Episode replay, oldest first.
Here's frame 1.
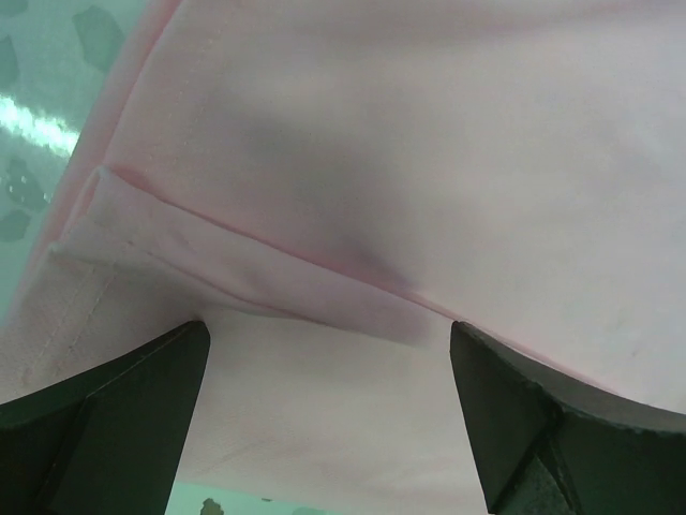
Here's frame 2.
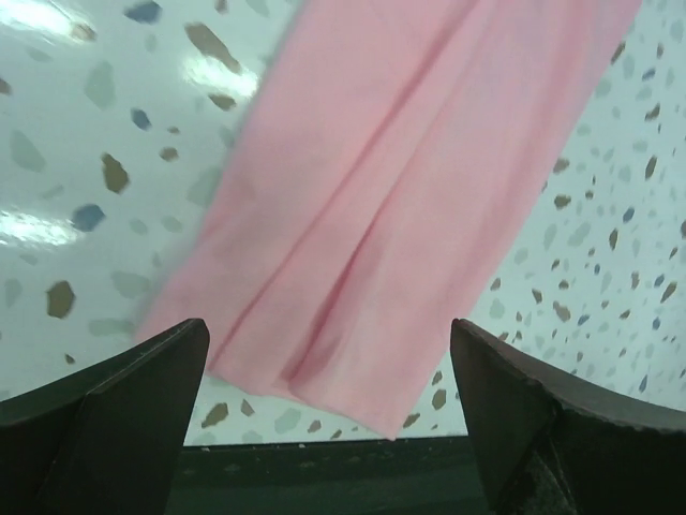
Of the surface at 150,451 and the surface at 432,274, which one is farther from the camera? the surface at 432,274
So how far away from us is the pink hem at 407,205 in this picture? 28.2 centimetres
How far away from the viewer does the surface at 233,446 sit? 27.7 centimetres
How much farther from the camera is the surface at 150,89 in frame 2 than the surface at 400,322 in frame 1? 3.4 centimetres
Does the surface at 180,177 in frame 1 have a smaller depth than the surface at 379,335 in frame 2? yep
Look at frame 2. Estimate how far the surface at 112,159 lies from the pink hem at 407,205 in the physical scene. 17.5 centimetres
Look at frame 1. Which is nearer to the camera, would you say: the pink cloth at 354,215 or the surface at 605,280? the pink cloth at 354,215
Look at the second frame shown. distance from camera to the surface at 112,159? 20.7 centimetres
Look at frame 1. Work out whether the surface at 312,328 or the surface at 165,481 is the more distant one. the surface at 312,328
